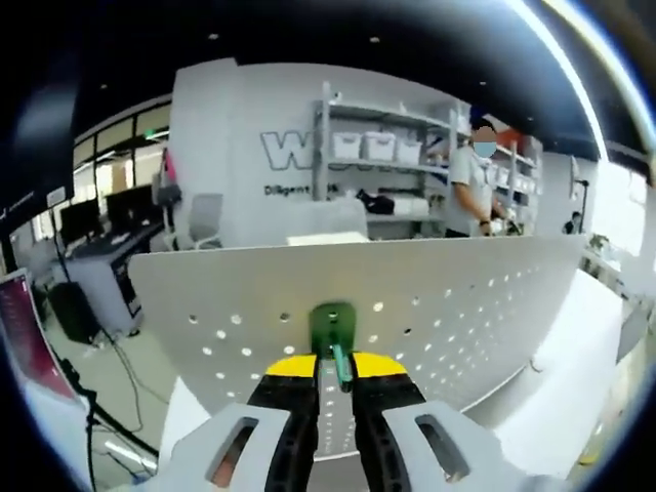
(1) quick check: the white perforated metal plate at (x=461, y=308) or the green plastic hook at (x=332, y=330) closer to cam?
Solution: The green plastic hook
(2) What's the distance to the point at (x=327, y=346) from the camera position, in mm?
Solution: Roughly 114 millimetres
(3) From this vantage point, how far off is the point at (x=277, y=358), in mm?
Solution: Roughly 119 millimetres
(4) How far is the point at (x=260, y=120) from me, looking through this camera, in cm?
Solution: Roughly 208.0 centimetres
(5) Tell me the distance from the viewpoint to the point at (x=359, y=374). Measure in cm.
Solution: Roughly 7.8 centimetres
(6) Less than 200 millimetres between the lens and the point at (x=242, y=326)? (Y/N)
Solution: Y
